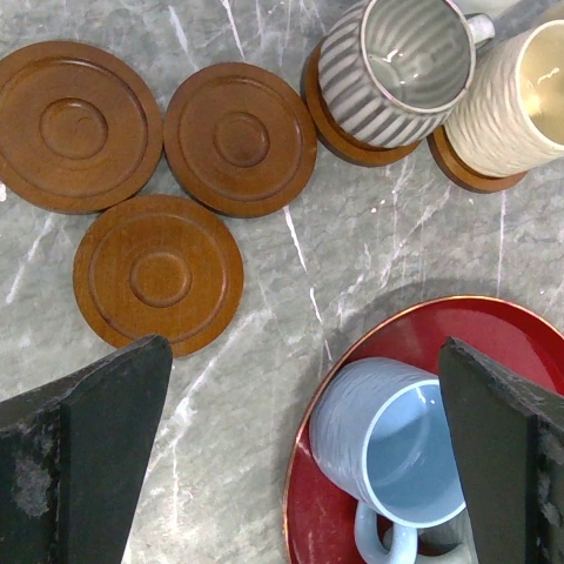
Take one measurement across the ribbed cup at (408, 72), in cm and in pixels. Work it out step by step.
True size ~ 9.8 cm
Opposite edges: (327, 35), (462, 97)
Size in pixels = sqrt((462 - 327)**2 + (97 - 35)**2) = 149 px
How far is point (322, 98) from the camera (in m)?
0.370
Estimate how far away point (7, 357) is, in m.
0.313
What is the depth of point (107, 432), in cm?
10.7
